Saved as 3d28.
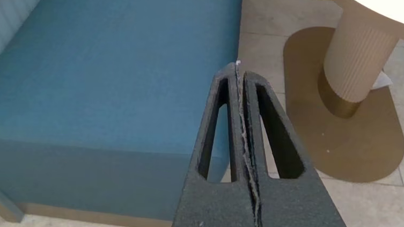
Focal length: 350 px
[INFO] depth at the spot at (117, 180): 671 mm
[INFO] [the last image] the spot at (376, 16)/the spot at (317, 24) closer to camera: the spot at (376, 16)
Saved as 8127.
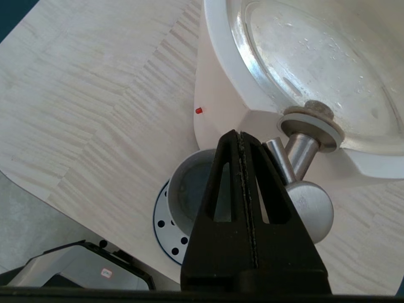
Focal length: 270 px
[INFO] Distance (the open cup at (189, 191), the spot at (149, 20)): 308 mm
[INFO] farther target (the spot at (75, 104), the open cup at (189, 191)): the spot at (75, 104)
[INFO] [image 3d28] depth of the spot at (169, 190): 698 mm
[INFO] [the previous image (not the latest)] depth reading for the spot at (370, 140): 1110 mm
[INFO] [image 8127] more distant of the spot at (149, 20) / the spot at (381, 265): the spot at (149, 20)
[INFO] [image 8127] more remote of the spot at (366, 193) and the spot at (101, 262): the spot at (101, 262)
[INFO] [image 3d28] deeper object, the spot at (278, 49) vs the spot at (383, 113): the spot at (278, 49)
